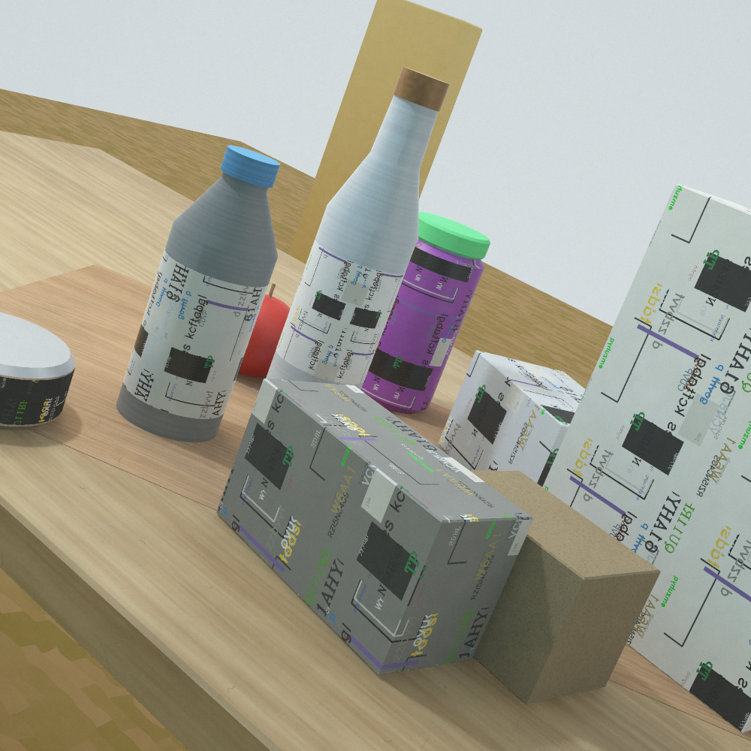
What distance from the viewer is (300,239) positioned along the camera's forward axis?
12.838 ft

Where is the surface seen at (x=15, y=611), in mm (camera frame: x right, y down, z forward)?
(-487, 319, 1534)

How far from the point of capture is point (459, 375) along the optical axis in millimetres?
988

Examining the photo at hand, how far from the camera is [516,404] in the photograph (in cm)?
71.8

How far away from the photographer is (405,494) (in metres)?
0.473

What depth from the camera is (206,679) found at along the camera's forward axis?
433 mm

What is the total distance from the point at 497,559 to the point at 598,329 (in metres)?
4.804

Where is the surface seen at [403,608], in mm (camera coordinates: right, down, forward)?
(12, 97, 470)

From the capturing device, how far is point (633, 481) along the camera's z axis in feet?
1.962

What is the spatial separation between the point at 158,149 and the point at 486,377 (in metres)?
5.002

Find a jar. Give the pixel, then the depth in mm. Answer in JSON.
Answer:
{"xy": [426, 315], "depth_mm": 799}

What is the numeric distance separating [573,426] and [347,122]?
10.768 ft

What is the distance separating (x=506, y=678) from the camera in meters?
0.508

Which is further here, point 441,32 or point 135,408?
point 441,32

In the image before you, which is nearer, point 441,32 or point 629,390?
point 629,390

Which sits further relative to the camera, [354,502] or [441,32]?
[441,32]

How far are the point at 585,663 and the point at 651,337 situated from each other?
177mm

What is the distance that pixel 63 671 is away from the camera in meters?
1.451
